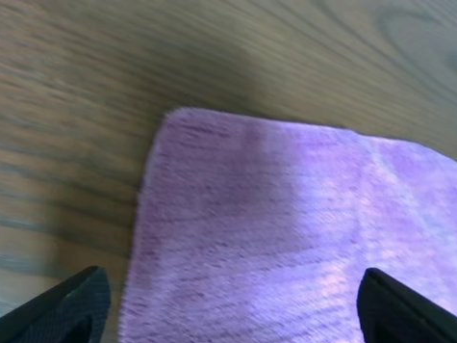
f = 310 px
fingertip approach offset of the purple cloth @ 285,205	92 mm
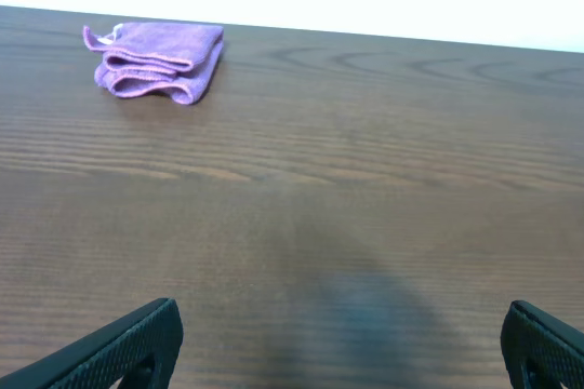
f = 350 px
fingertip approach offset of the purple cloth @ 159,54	323 mm
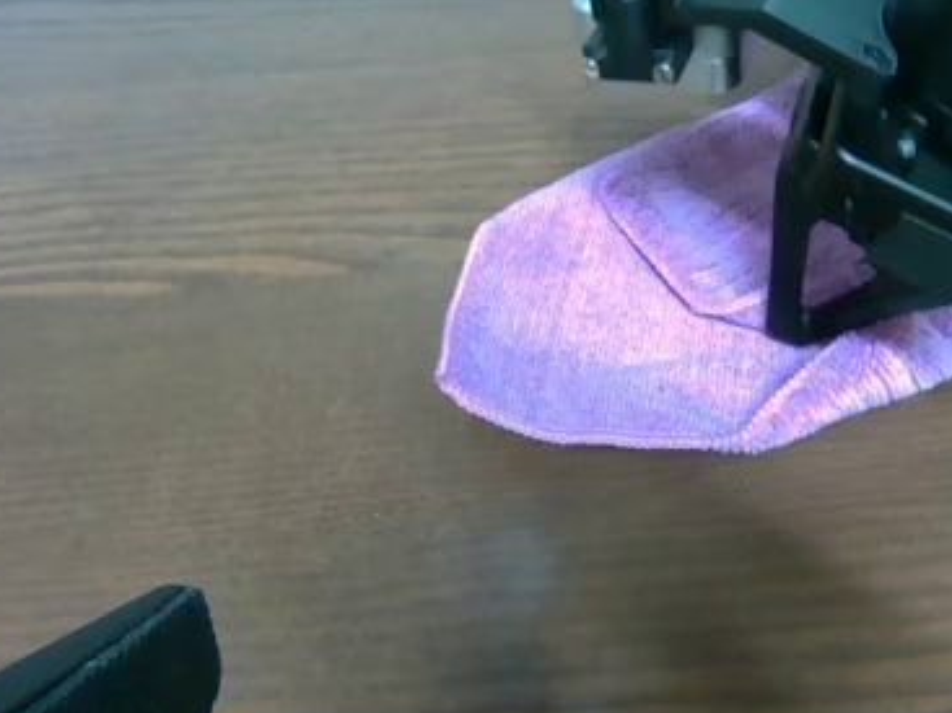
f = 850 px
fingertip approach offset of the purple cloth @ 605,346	180 mm
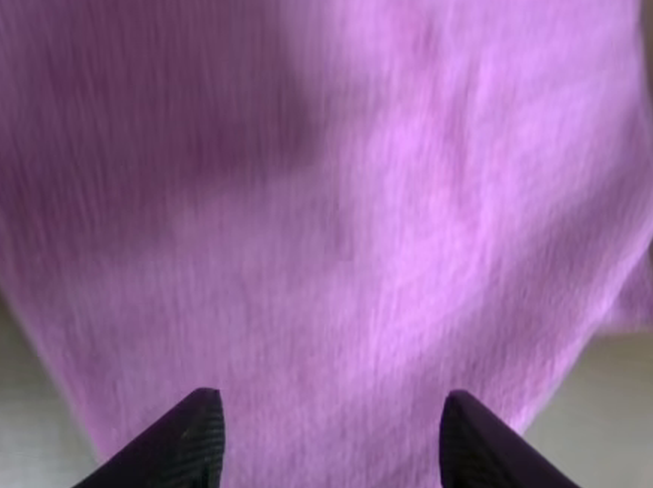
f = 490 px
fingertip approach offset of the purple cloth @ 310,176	80 mm
